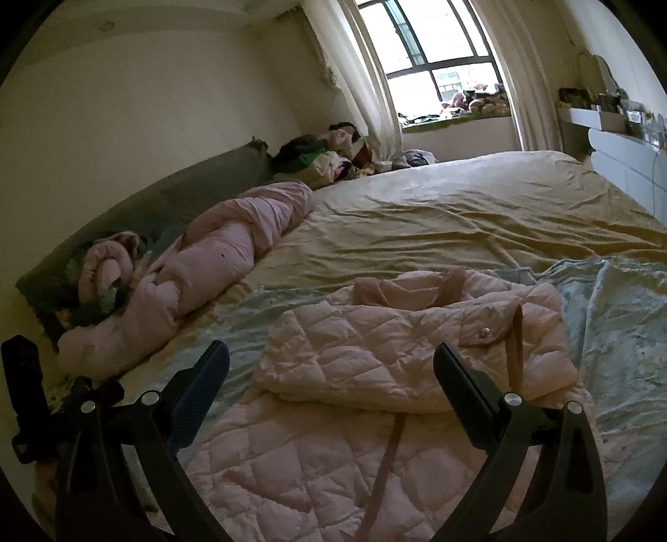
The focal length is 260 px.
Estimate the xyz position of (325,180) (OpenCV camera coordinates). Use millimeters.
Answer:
(-48, -721, 1893)

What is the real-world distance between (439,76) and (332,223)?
2.762 meters

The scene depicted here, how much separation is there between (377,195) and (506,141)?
1881mm

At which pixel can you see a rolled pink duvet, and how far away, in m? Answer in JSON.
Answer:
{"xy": [208, 267], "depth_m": 0.833}

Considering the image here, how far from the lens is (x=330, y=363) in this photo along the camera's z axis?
0.352 meters

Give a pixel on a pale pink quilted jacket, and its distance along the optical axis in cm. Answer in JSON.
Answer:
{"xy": [375, 375], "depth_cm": 31.0}

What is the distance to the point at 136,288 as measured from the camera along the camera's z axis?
70.7cm

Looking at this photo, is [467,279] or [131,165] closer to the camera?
[467,279]

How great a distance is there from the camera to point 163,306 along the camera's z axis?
711 mm

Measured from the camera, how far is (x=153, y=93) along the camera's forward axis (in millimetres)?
1248

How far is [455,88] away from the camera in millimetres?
2205

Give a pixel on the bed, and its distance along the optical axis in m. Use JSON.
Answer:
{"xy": [458, 208], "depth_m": 0.755}

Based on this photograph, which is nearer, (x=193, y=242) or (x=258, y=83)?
(x=193, y=242)

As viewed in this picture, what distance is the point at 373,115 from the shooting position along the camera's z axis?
7.027ft

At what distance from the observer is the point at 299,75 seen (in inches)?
89.37

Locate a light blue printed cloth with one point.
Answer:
[618, 333]

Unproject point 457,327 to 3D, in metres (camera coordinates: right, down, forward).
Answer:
(0.166, 0.071, 0.304)

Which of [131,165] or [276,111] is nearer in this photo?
[131,165]

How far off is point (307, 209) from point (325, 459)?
119.1cm

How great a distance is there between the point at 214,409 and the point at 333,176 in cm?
184.5

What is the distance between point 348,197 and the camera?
1395mm
